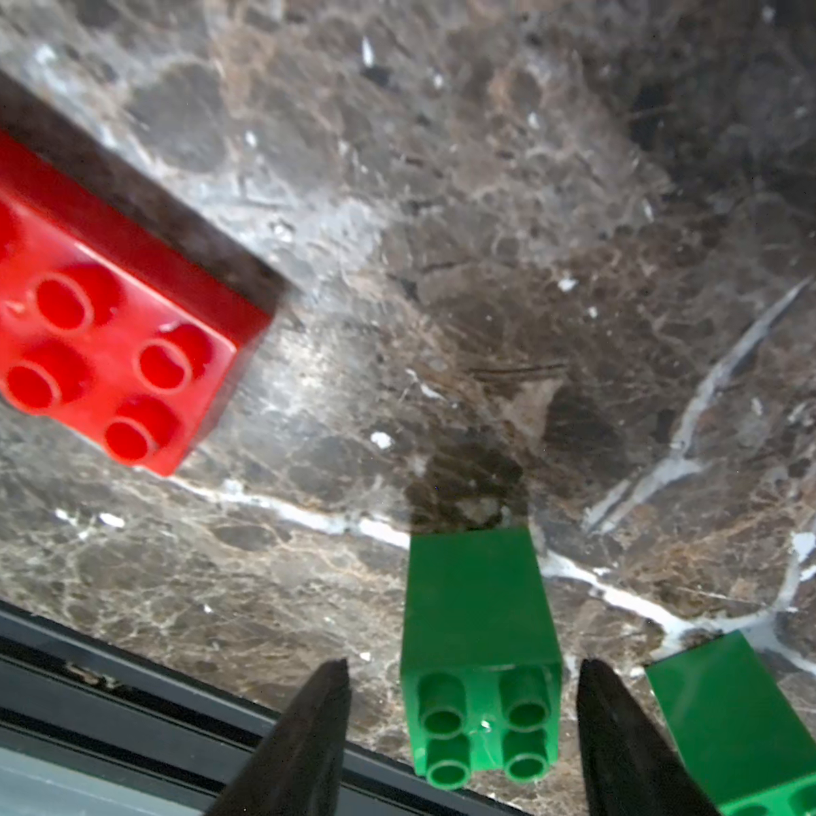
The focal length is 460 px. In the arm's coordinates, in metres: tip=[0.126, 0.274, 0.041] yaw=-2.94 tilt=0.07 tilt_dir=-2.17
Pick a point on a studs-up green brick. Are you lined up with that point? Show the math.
Studs-up green brick: pixel (481, 653)
Spot straight below the gripper: (462, 681)
Offset right in the image ≈ 0.003 m
Offset up in the image ≈ 0.012 m
Image right, in the arm's axes = (cos(yaw), sin(yaw)) = (cos(-2.94), sin(-2.94)) = (-0.980, -0.200)
Image up, in the arm's axes = (-sin(yaw), cos(yaw)) = (0.200, -0.980)
Move = offset right × image right + offset up × image up = 0.003 × (-0.980, -0.200) + 0.012 × (0.200, -0.980) = (-0.001, -0.012) m
Target = tip + move = (0.126, 0.274) + (-0.001, -0.012) = (0.125, 0.262) m
Distance to move = √((-0.001)² + (-0.012)²) = 0.012 m
Lined up (within 0.02 m)? 0.012 < 0.02, so yes
